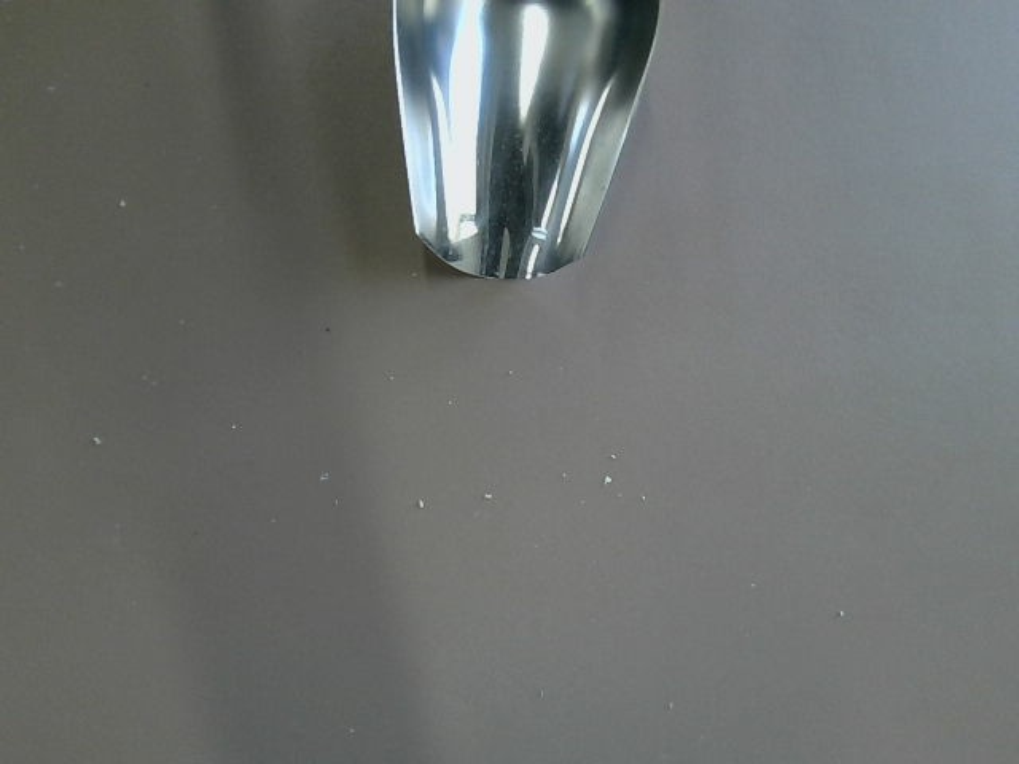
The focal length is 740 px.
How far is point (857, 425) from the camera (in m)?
0.33
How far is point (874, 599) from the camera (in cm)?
33.1
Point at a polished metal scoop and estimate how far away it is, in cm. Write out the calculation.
Location: (526, 129)
Edges: (402, 140), (624, 140)
Apparent size = 624 - 402 = 222 px
Real size: about 8.5 cm
Distance = focal length * real size / apparent size = 740 * 8.5 / 222 = 28.3 cm
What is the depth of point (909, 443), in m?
0.33
